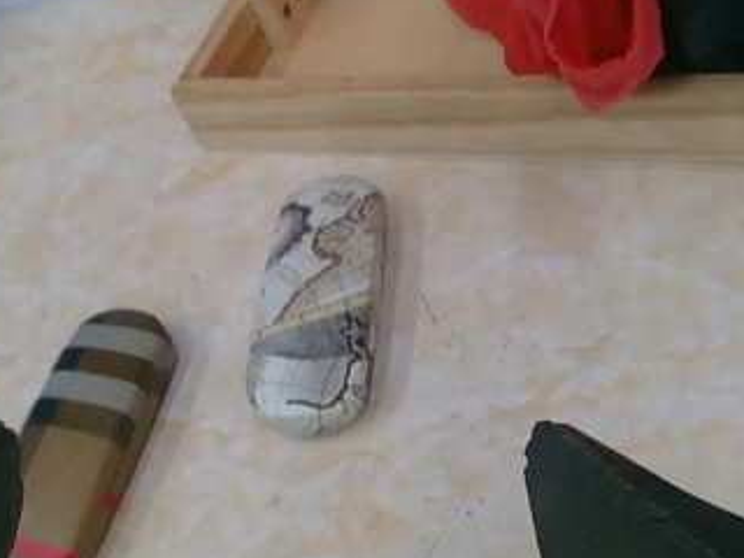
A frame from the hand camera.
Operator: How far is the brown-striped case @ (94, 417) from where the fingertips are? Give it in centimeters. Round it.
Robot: Approximately 34 centimetres.
